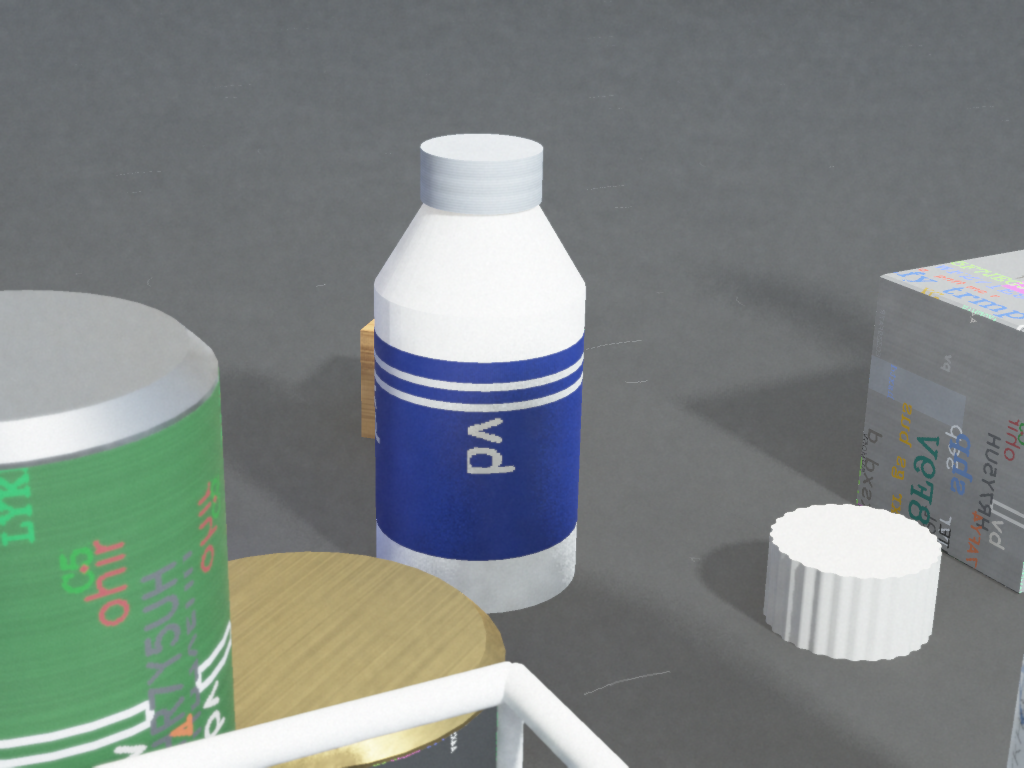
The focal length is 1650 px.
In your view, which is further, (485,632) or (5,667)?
(485,632)

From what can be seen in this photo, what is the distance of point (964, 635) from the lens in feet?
1.362

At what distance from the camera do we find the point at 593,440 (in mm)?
529

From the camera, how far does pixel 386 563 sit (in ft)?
1.211

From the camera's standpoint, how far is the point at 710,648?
1.334 feet

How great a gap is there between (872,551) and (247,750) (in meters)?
0.217

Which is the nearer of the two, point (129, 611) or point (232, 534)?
point (129, 611)

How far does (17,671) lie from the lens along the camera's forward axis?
0.223 m

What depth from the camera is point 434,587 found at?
14.14 inches

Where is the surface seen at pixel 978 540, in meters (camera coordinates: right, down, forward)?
(0.126, 0.042, 0.445)

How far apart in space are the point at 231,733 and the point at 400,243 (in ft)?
0.645

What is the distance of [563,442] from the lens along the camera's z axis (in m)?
0.416

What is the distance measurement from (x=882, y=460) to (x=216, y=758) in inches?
11.26

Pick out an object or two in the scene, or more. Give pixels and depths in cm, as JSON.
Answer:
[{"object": "cap", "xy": [851, 581], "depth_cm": 39.6}]

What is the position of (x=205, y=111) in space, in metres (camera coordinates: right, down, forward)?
(-0.184, -0.164, 0.995)

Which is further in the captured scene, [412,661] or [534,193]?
[534,193]

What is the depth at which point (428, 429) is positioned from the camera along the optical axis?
405 millimetres

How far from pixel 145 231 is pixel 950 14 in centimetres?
92.5
